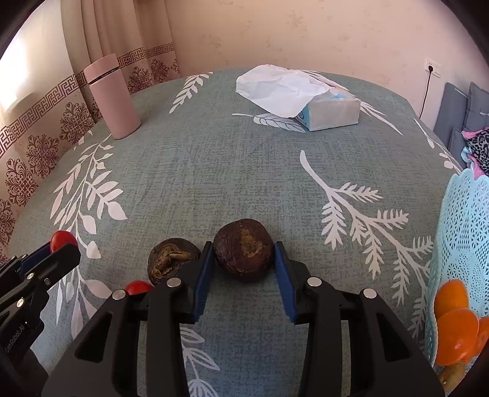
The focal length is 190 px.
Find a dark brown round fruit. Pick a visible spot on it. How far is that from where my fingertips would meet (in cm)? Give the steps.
Where the fingertips would meet: pixel (243, 252), depth: about 12.9 cm
Dark brown round fruit: pixel (243, 244), depth: about 11.0 cm
Forward = object depth - fingertip depth = 11.0 - 12.9 = -1.9 cm
Right of the fingertips: about 0.0 cm
Down from the fingertips: about -1.0 cm
Straight-line distance = sqrt(forward^2 + right^2 + down^2) = sqrt((-1.9)^2 + 0.0^2 + (-1.0)^2) = 2.1 cm
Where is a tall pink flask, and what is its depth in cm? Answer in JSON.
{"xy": [104, 76], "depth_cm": 18.9}
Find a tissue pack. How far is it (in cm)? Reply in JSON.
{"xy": [335, 108], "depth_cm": 19.1}
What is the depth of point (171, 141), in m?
0.23
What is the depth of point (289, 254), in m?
0.12
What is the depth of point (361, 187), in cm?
15.1
